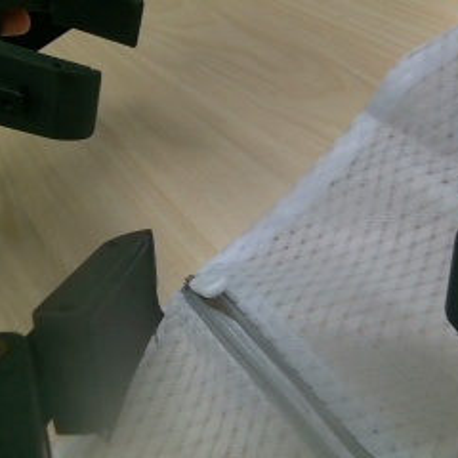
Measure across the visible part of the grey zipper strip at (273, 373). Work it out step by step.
True size: about 1.2 cm
Edge pixels: (260, 386), (286, 363)
Size in the image = sqrt((286 - 260)^2 + (386 - 363)^2) = 35 px
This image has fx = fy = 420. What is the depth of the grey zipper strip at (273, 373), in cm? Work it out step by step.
Depth = focal length * true size / size in the image = 420 * 1.2 / 35 = 14.4 cm
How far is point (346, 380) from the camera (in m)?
0.133
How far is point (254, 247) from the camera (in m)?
0.175
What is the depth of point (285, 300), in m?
0.158
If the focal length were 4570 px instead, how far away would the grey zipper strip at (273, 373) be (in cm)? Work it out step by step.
Depth = focal length * true size / size in the image = 4570 * 1.2 / 35 = 156.7 cm
